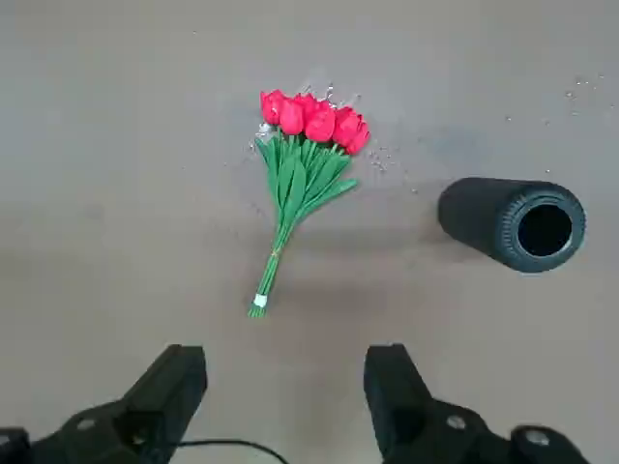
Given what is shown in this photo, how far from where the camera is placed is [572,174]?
0.546 meters

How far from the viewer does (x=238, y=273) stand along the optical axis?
57.5 centimetres

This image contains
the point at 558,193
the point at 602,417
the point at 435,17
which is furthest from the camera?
the point at 602,417

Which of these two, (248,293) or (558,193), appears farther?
(248,293)

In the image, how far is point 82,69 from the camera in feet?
1.727

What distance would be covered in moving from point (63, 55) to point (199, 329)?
0.443 meters

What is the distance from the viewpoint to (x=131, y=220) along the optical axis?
56.3 cm

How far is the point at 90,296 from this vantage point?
58.4 cm

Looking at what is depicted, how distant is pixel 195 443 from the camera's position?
0.624 m

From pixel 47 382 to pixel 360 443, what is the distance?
524mm

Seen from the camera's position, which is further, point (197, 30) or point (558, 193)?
point (197, 30)

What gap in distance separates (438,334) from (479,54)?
0.419m

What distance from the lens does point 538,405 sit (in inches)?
24.13

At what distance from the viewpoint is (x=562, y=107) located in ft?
1.738

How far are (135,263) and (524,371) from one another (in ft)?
2.108

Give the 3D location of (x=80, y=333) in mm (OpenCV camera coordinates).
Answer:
(-371, 156, 595)

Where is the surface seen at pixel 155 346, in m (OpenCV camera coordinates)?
(-0.251, 0.177, 0.595)

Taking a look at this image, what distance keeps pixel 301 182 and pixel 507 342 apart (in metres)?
0.415

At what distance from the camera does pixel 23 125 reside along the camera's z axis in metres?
0.541

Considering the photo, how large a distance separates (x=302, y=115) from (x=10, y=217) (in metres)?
0.471

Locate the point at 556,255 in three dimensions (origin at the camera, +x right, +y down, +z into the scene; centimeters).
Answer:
(24.5, 2.0, 37.3)

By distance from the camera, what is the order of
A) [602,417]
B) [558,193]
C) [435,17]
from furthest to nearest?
[602,417], [435,17], [558,193]

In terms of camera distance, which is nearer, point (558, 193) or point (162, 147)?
point (558, 193)
